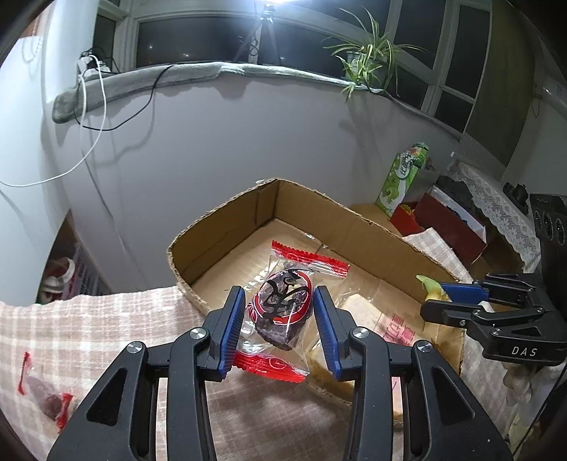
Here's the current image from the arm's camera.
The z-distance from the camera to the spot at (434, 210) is 0.602 meters.
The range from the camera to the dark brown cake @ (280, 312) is 0.099 meters.
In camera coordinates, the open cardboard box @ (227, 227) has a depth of 0.218 meters.
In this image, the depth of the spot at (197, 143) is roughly 0.459 meters.
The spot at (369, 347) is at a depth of 0.067 meters.
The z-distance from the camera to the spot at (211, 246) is 0.207 meters.
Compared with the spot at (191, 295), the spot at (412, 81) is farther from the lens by 1.073 meters.
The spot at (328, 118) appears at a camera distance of 0.523 meters.
